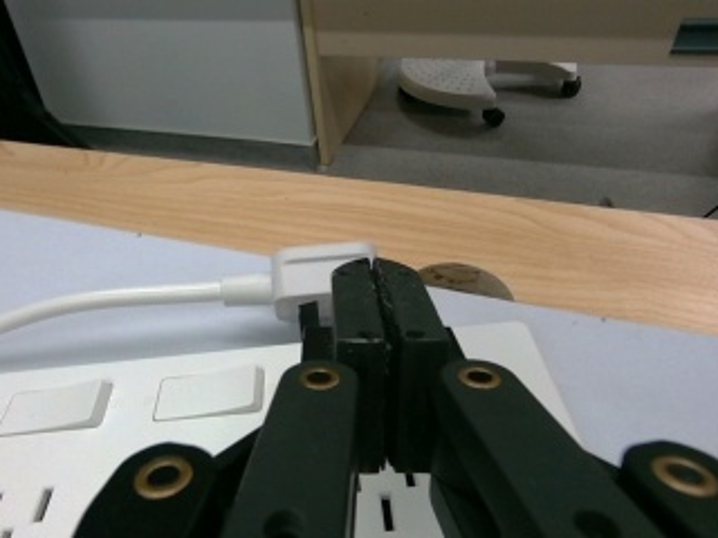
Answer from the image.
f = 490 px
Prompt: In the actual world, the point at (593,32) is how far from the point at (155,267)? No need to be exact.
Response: 117 cm

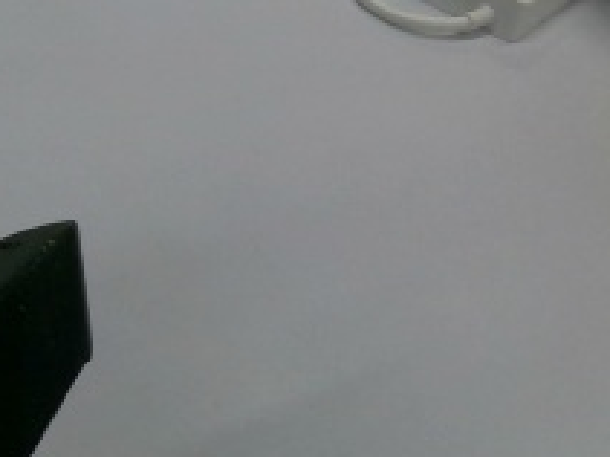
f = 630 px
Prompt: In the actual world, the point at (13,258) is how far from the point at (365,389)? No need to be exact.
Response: 13 cm

